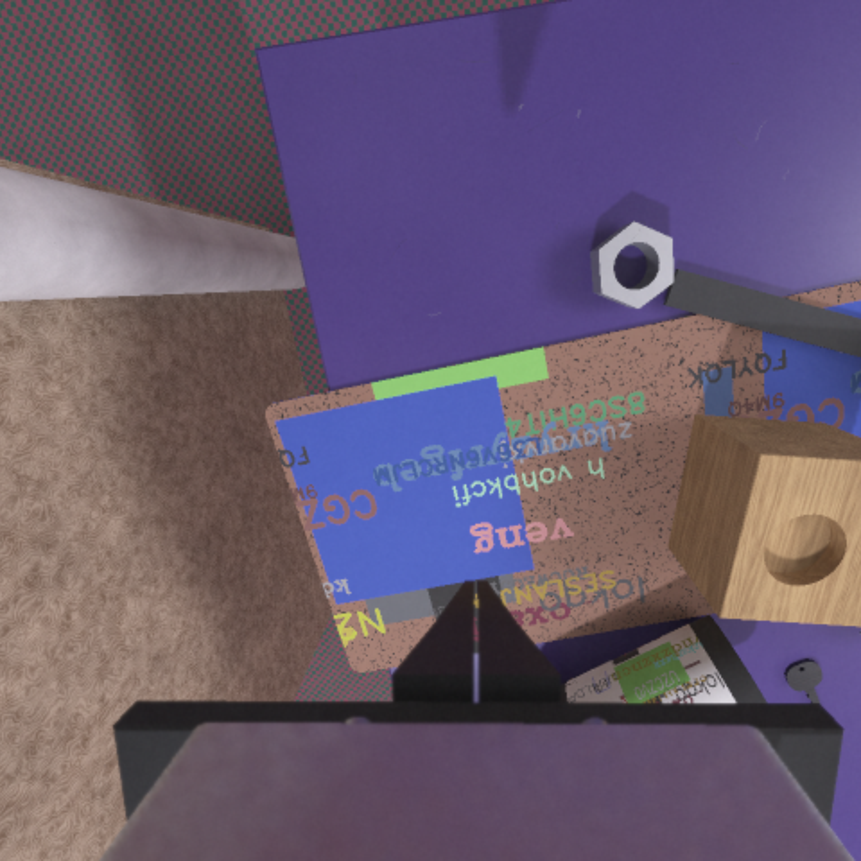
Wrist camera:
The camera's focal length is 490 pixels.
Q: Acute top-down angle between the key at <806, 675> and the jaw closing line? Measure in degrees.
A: 63
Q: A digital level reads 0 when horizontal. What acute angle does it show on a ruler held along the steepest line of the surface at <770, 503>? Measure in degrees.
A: 0
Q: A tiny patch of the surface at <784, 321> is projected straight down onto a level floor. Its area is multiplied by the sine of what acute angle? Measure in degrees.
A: 90
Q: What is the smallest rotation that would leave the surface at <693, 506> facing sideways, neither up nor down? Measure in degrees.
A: 0
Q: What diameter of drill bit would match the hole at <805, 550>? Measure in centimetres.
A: 4
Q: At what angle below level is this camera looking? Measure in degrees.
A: 72
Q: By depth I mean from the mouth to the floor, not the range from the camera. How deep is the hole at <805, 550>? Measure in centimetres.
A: 1
